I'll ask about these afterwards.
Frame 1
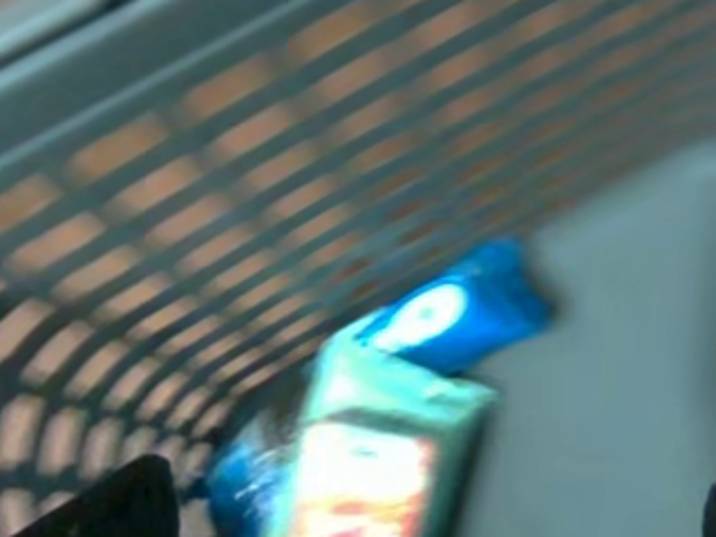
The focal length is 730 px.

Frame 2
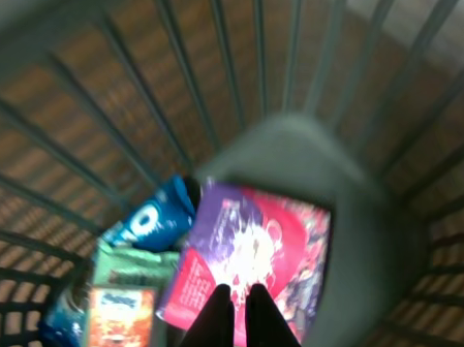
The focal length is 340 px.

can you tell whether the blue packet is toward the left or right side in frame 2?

left

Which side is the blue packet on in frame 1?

right

